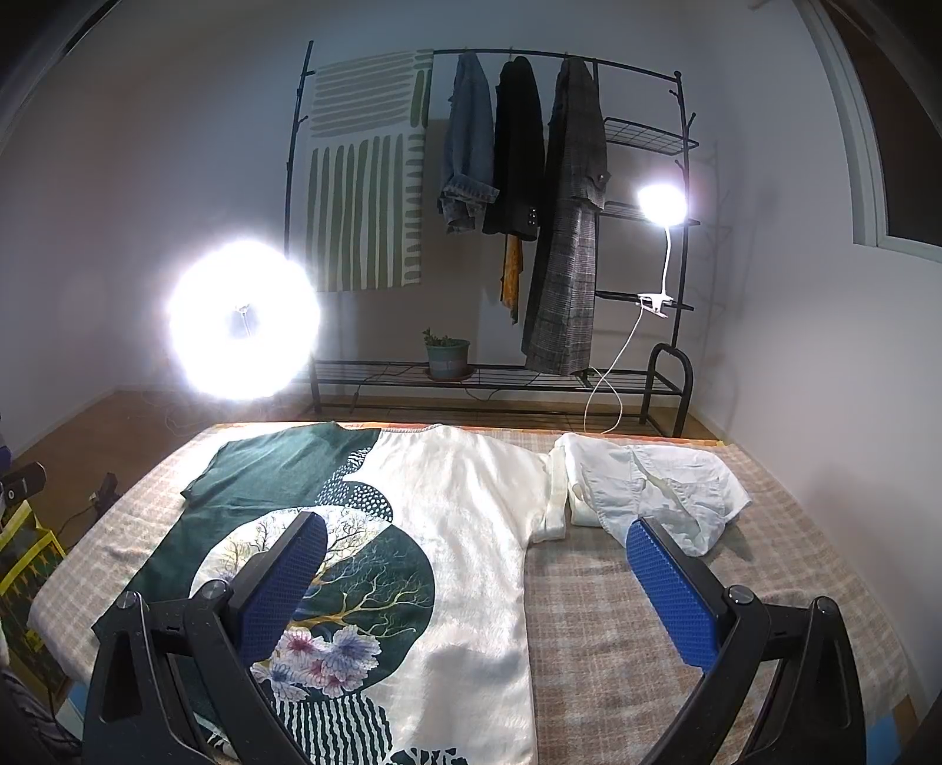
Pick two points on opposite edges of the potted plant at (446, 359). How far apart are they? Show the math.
Actual size ≈ 14.5 cm
Edges: (446, 335), (446, 380)
Apparent size = 380 - 335 = 45 px
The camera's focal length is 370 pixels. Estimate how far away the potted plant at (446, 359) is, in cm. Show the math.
Distance from the camera = focal length * actual size / apparent size = 370 * 14.5 / 45 = 119.2 cm
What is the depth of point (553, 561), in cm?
36.6
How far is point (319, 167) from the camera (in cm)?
97.8
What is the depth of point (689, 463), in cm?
48.7
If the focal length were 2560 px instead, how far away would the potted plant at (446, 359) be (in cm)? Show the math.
Distance from the camera = focal length * actual size / apparent size = 2560 * 14.5 / 45 = 824.9 cm
